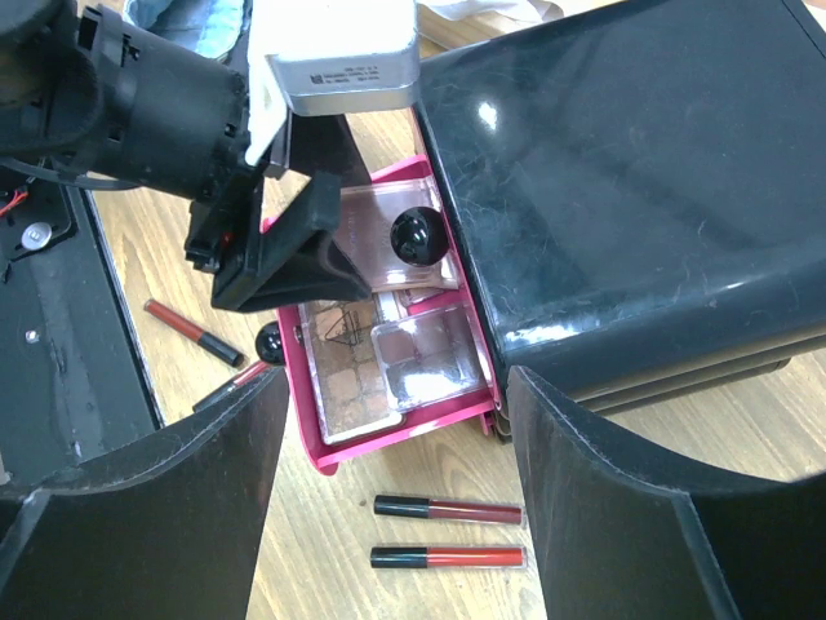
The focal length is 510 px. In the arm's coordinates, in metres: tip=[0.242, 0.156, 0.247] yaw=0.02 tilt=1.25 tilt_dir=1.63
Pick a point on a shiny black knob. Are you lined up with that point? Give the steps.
Shiny black knob: pixel (420, 244)
Going straight down, the gripper lands at: (445, 459)
Gap right in the picture ≈ 0.000 m
Gap up in the picture ≈ 0.086 m
Picture right, in the arm's axes = (cos(yaw), sin(yaw)) = (cos(0.02), sin(0.02)) = (1.000, 0.020)
Picture up, in the arm's axes = (-sin(yaw), cos(yaw)) = (-0.020, 1.000)
Move = gap right * picture right + gap up * picture up = 0.000 * (1.000, 0.020) + 0.086 * (-0.020, 1.000) = (-0.002, 0.086) m
Target = tip + move = (0.242, 0.156) + (-0.002, 0.086) = (0.240, 0.242) m
Distance to move = sqrt((-0.002)^2 + 0.086^2) = 0.086 m
Lined up (within 0.02 m)? 0.086 >= 0.02, so no
